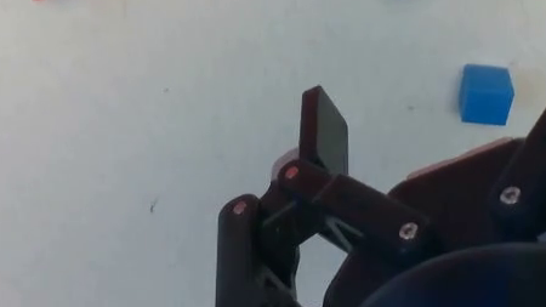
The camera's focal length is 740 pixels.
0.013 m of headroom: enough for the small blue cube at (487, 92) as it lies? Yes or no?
No
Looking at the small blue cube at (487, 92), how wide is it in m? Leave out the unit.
0.033
